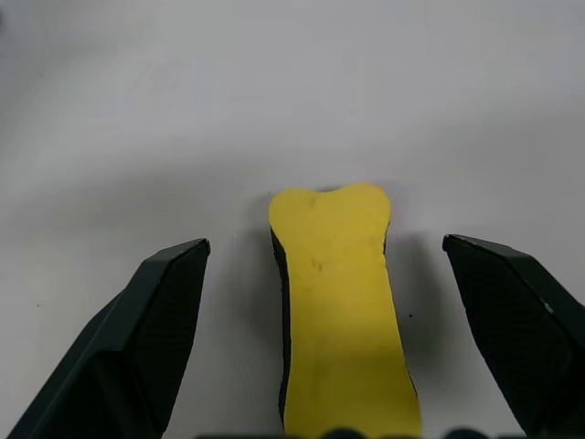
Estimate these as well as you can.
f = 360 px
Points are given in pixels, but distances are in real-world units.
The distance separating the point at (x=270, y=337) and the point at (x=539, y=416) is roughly 0.067 m.
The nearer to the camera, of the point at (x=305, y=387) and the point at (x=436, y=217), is the point at (x=305, y=387).
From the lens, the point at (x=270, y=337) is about 0.109 m away.
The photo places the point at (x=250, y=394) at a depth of 0.101 m.
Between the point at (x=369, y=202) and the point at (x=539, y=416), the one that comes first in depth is the point at (x=539, y=416).
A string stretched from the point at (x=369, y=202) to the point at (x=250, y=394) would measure 0.065 m.
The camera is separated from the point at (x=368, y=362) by 0.086 m.
